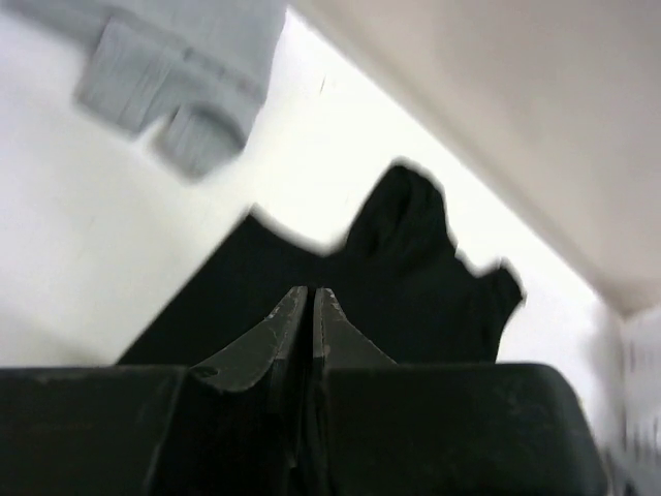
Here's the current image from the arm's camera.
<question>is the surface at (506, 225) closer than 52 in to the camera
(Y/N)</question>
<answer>Y</answer>
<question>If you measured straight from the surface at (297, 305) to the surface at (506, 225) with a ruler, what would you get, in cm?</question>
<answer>53.9 cm</answer>
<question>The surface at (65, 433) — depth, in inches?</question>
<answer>1.2 in</answer>
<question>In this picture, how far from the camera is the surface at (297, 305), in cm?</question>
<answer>12.1 cm</answer>
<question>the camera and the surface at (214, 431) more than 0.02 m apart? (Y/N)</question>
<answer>Y</answer>
